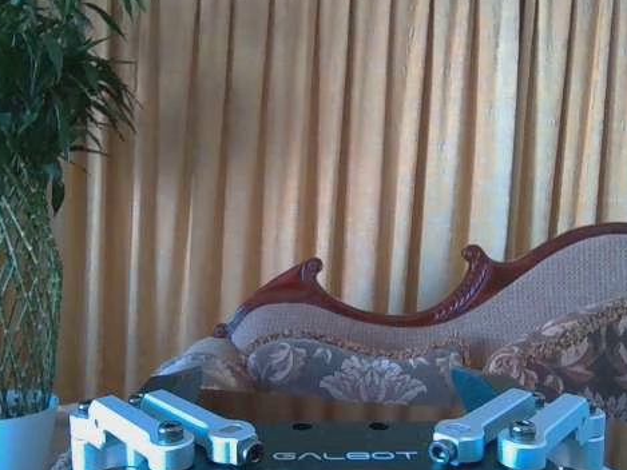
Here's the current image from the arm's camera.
From where the picture was taken, the spot at x=18, y=451 is about 1.70m away.
The depth of the spot at x=385, y=30 is 2.36m.
The spot at x=72, y=184 has a depth from the camera of 2.43m.
Taking depth into account, the spot at x=385, y=30 and the spot at x=312, y=204 are 0.83m apart.
The estimated depth of the spot at x=312, y=204 from the camera is 2.41m.
In camera coordinates, the spot at x=104, y=322 has a depth of 2.43m.
In this image, the depth of the spot at x=361, y=12 is roughly 2.37m.
